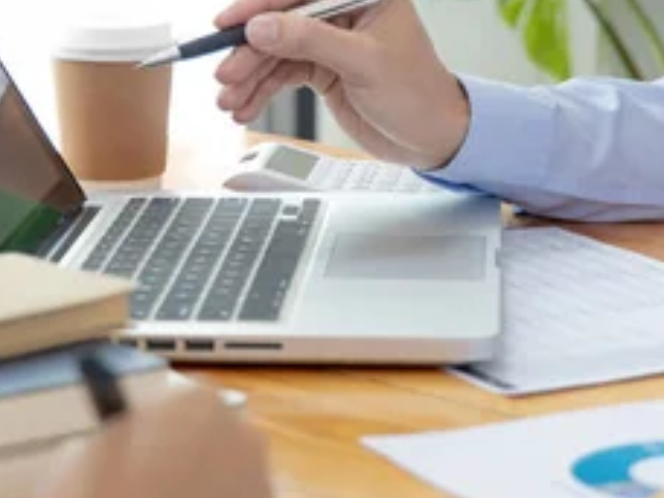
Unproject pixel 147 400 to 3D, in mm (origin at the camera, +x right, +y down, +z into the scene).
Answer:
(-60, 49, 685)

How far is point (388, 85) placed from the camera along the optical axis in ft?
4.48

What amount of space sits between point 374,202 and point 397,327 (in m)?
0.32

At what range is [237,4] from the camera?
137cm

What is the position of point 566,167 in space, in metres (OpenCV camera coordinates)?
(0.16, -0.05, 1.40)

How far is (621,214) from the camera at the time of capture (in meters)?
1.43

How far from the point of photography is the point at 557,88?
1456 mm

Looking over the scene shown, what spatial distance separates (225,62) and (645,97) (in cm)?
31

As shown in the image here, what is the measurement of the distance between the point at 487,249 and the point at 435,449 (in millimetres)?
345

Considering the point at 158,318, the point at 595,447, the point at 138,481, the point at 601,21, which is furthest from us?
the point at 601,21

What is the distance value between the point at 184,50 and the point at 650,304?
1.23 feet

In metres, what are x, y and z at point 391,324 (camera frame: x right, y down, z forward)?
(0.03, 0.04, 1.10)

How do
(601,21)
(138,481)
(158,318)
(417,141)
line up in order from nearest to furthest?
(138,481)
(158,318)
(417,141)
(601,21)

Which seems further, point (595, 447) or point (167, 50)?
point (167, 50)

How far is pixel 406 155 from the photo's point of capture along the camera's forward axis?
141cm

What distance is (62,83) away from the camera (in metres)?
1.54

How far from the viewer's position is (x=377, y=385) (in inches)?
42.1

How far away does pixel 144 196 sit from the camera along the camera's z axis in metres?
1.43

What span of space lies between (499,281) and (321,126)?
192 centimetres

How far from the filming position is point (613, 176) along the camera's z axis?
141 centimetres

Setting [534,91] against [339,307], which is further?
[534,91]

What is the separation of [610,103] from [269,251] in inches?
12.3

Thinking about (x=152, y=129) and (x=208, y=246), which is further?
(x=152, y=129)
